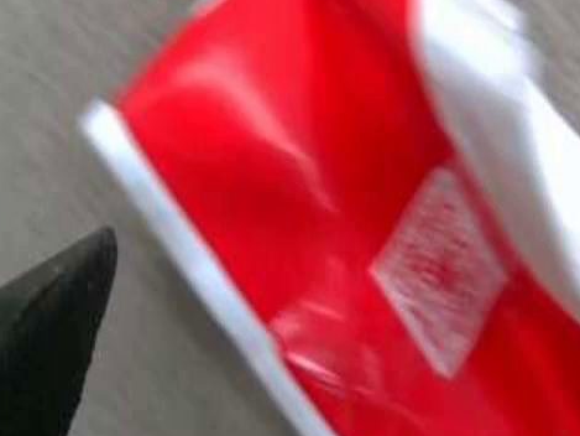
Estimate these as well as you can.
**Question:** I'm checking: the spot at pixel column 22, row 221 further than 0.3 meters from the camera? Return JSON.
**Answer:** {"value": false}

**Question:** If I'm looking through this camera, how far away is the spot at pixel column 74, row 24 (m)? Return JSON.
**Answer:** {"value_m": 0.176}

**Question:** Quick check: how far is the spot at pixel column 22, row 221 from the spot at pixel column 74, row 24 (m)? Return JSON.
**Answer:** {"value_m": 0.043}

